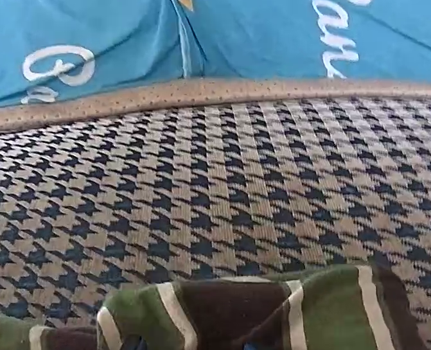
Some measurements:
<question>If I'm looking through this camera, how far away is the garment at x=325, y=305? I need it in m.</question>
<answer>That's 0.155 m.</answer>
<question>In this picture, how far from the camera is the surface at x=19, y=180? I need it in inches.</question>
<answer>Somewhere near 13.7 in.</answer>
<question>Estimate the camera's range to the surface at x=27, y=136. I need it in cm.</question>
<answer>Estimated at 42.7 cm.</answer>
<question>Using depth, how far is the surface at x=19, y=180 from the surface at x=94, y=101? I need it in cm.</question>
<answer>Looks like 13.6 cm.</answer>
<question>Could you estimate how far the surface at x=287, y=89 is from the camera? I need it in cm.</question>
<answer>45.7 cm.</answer>
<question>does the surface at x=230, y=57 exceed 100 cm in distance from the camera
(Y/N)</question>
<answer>N.</answer>
